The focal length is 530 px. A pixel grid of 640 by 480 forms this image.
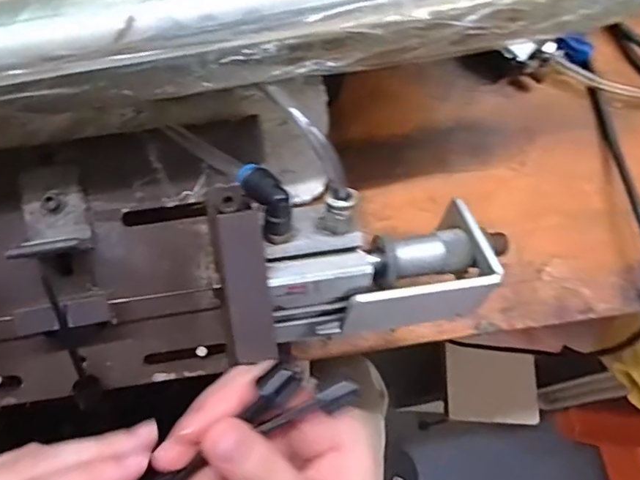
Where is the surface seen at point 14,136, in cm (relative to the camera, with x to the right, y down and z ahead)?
(-18.3, -6.3, 28.8)

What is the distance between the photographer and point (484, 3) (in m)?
0.259

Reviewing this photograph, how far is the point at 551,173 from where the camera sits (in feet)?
1.355

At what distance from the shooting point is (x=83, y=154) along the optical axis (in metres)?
0.286

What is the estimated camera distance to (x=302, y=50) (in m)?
0.243

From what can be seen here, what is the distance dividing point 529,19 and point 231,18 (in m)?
0.136

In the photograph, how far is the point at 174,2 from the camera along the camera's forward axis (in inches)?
8.59

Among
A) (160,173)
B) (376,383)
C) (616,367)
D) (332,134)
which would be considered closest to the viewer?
(160,173)

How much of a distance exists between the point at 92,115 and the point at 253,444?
8.49 inches

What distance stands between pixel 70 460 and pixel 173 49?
172mm

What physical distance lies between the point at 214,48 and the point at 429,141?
21.0 cm

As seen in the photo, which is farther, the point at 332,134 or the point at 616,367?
the point at 616,367

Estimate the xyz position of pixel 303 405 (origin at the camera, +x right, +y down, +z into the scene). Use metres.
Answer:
(-0.008, 0.064, 0.201)

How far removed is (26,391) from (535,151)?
374 millimetres

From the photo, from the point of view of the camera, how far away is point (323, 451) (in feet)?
0.699

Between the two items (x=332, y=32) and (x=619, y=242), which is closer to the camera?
(x=332, y=32)

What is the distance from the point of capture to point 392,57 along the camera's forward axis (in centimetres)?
26.9

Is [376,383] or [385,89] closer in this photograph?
[385,89]

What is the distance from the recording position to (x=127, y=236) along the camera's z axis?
29.2cm

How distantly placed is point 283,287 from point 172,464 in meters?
0.097

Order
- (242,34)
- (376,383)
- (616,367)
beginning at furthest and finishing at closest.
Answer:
1. (616,367)
2. (376,383)
3. (242,34)

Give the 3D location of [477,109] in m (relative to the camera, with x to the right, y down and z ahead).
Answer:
(0.104, -0.091, 0.417)

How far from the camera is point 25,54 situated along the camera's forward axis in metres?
0.198
